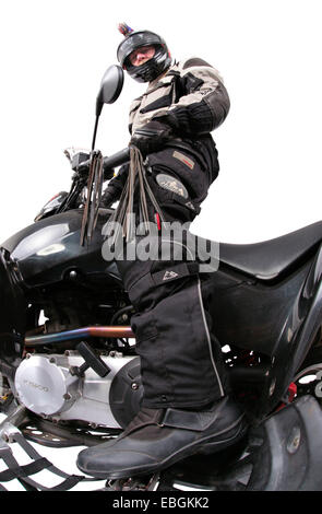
> Width of the black helmet please. Give it in cm. Digits only.
27
> Does the black glove at x=152, y=137 fit in 6.5 cm of space side to side?
No.
> What's the range from the camera to the black glove at x=152, y=137? Give it in cm. Digits only.
272
